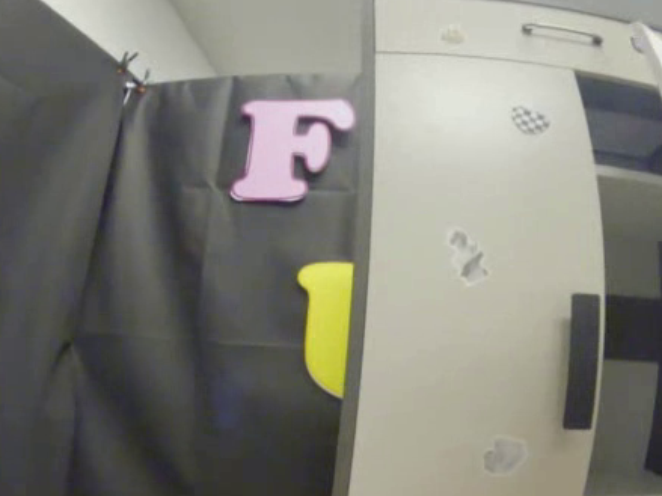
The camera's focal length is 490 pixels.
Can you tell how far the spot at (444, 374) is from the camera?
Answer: roughly 459 mm
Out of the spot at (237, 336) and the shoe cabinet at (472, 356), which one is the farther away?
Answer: the spot at (237, 336)
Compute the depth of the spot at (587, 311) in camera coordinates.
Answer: roughly 427 mm
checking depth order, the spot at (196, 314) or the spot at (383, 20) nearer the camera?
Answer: the spot at (383, 20)
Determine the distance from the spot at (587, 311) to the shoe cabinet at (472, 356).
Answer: roughly 130 mm
